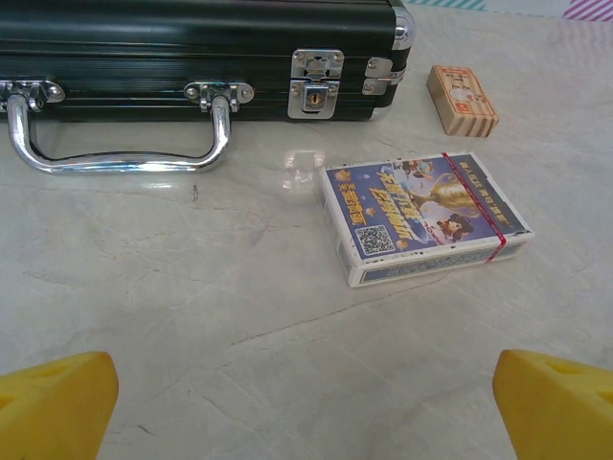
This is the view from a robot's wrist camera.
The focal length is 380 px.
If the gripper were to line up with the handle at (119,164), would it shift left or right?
left

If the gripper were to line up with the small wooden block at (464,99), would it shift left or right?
right

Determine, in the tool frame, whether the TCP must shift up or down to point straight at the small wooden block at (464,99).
up

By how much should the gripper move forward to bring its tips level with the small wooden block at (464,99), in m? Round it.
0.19 m

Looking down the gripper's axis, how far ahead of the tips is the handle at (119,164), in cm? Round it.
11 cm

